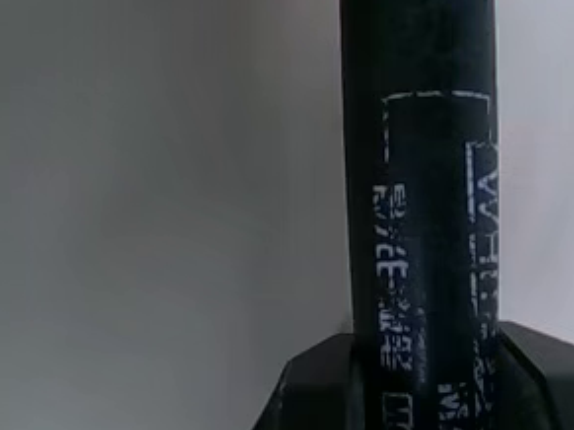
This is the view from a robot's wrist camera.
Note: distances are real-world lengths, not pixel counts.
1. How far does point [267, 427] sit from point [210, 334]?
approximately 2.2 centimetres
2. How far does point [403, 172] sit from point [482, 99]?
approximately 1.2 centimetres
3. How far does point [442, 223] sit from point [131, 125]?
approximately 3.7 centimetres
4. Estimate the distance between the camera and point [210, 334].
approximately 9.2 centimetres
